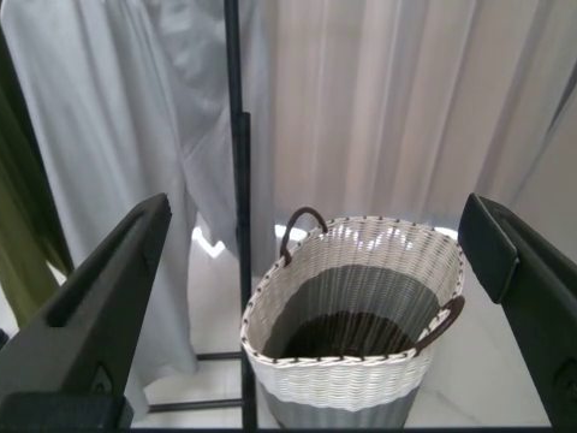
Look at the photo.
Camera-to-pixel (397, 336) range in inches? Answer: 40.9 inches
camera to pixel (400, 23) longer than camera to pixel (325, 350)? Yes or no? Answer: yes
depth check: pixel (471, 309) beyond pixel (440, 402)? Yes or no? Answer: yes
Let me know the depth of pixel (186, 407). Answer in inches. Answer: 38.6 inches
